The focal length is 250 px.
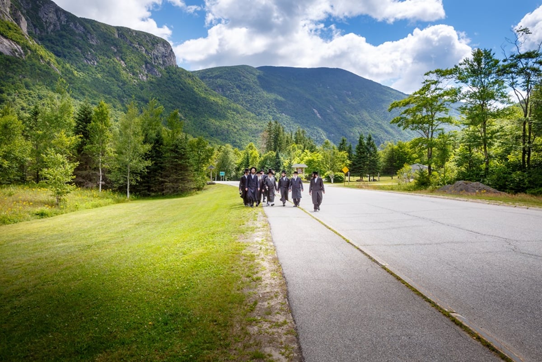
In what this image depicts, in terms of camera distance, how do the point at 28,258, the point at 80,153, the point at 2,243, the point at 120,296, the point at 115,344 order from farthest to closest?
the point at 80,153
the point at 2,243
the point at 28,258
the point at 120,296
the point at 115,344

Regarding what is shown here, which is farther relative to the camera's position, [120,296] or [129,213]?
[129,213]

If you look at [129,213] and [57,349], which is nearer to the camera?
[57,349]

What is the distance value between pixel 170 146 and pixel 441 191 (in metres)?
34.4

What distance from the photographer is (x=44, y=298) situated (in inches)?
182

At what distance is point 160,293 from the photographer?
14.2 ft

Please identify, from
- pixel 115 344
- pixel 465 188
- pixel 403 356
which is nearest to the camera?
pixel 403 356

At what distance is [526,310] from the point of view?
3428 mm

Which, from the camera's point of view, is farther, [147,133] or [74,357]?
[147,133]

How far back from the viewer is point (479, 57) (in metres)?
23.7

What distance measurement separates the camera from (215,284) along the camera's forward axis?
4562mm

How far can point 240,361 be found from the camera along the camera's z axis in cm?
261

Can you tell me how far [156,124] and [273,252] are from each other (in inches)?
1613

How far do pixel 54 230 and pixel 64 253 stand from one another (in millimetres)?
5828

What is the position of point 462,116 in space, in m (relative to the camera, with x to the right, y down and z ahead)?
(20.43, -6.91, 26.97)

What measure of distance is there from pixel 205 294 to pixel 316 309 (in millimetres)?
1823

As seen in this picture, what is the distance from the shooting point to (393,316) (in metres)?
3.36

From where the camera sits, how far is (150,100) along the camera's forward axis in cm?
4316

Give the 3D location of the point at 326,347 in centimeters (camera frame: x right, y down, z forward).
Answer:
(61, 181, 275)

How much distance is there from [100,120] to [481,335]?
125ft

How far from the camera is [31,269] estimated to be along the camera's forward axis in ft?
21.1

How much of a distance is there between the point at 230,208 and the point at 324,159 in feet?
176

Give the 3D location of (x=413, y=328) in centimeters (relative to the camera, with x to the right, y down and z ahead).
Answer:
(173, 179, 308)
